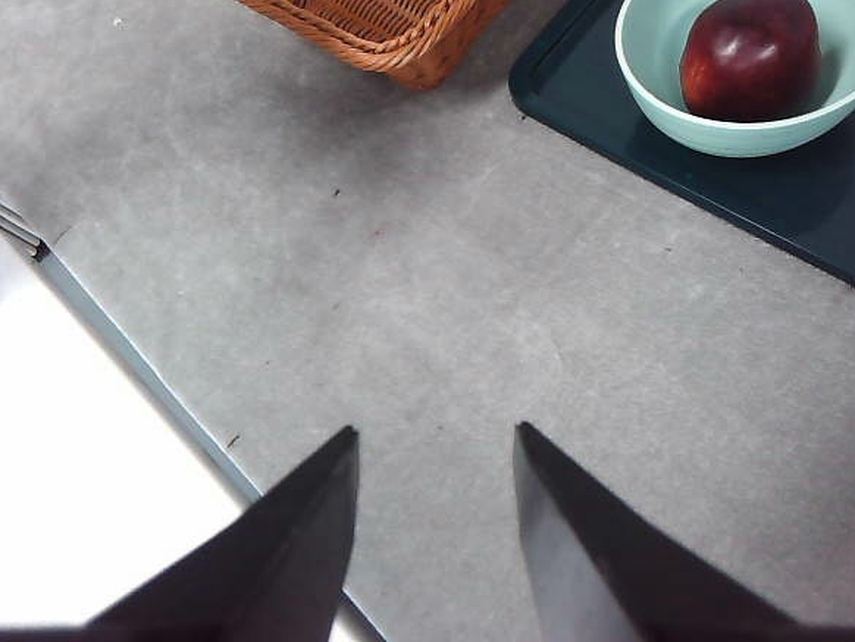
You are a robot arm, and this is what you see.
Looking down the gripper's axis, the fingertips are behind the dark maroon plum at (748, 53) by 20.8 centimeters.
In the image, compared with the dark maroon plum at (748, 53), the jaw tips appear lower.
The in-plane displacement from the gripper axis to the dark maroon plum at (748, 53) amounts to 13.9 centimeters to the right and 6.2 centimeters up.
